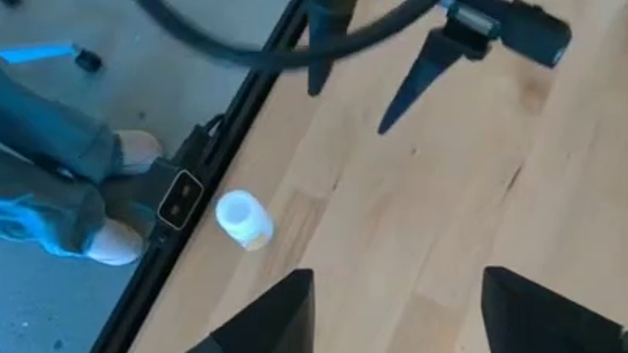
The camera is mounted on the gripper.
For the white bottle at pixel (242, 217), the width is 3.3 centimeters.
